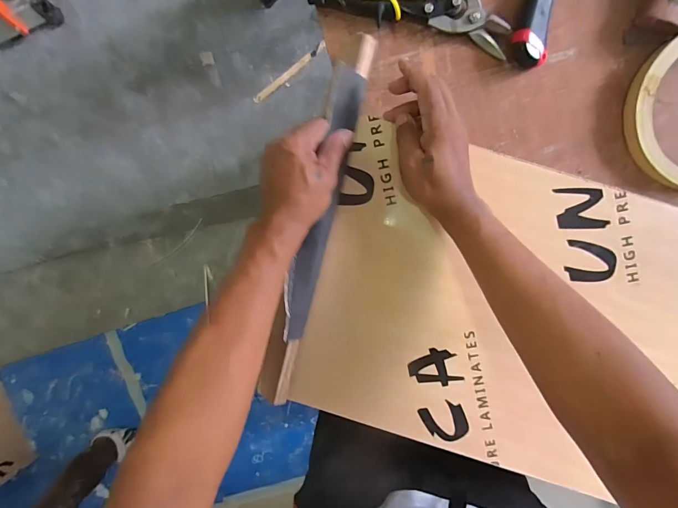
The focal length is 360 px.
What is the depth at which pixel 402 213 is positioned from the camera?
0.426 metres

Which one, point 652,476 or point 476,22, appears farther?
point 476,22

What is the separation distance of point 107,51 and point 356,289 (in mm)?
1324

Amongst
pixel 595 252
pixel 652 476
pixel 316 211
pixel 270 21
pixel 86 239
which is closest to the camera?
pixel 652 476

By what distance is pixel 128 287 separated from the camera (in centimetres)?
132.8

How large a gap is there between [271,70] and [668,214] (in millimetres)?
1160

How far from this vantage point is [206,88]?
1215 mm

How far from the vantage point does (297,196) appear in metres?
0.354

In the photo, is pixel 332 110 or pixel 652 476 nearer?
pixel 652 476

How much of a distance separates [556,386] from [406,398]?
0.630 ft

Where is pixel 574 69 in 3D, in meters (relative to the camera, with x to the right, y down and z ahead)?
(0.280, -0.220, 0.425)

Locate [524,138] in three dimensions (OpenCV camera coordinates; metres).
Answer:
(0.227, -0.142, 0.438)

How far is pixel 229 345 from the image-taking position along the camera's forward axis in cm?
32.1

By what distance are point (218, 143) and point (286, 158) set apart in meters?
1.019

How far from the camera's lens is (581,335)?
278 mm

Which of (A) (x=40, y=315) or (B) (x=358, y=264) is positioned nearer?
(B) (x=358, y=264)

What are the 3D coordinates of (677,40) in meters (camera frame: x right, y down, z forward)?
(0.360, -0.227, 0.379)

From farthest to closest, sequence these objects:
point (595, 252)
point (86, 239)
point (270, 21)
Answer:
1. point (86, 239)
2. point (270, 21)
3. point (595, 252)

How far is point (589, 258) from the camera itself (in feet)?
1.377

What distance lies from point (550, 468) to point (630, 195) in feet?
1.143

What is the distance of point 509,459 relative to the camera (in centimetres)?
44.9

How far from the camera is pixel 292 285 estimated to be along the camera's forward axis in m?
0.405

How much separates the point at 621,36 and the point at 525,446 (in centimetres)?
50.1
